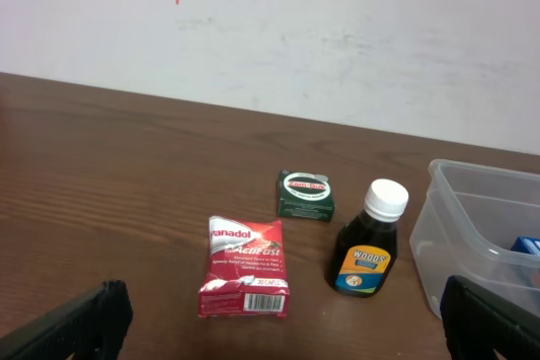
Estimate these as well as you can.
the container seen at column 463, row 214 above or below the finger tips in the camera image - above
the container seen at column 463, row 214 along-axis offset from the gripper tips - 14.8 centimeters
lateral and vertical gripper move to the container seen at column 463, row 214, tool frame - 14.6 centimeters right, 6.7 centimeters down
